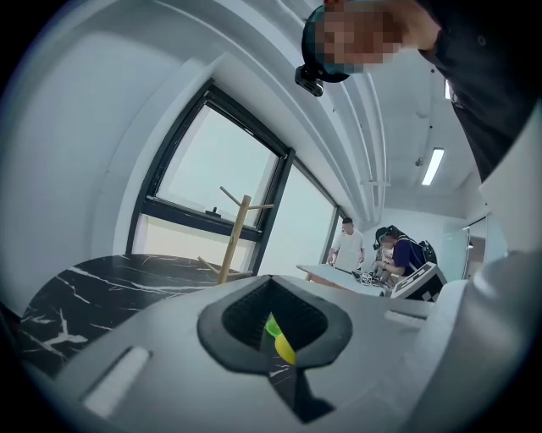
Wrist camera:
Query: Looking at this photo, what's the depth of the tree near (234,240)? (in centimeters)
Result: 30.9
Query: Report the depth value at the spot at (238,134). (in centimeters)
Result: 88.9
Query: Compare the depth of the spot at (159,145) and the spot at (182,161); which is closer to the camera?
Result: spot at (159,145)
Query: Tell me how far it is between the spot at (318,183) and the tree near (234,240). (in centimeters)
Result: 166.5
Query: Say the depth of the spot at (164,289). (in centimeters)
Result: 28.1
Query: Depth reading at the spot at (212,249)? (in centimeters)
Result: 87.7
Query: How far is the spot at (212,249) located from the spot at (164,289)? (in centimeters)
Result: 60.7
